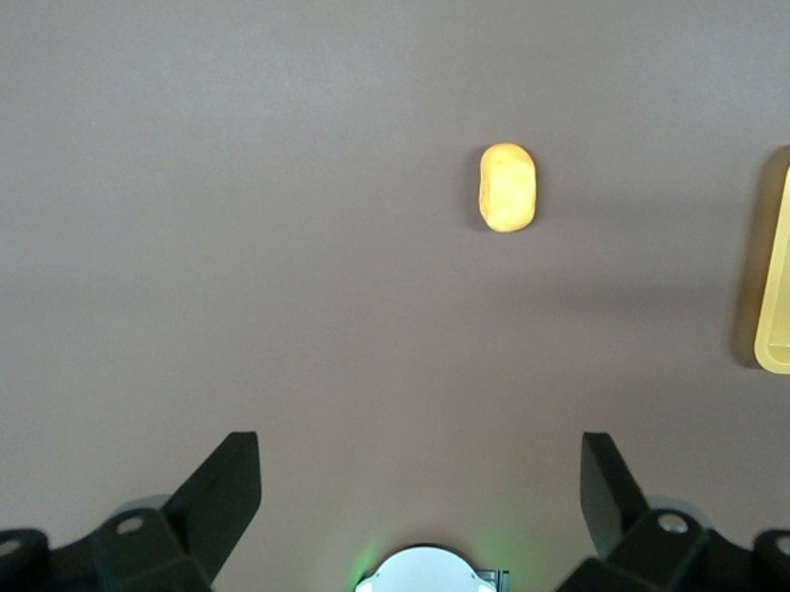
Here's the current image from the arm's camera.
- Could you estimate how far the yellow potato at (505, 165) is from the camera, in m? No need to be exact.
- 0.55 m
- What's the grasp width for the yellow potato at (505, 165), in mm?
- 56 mm
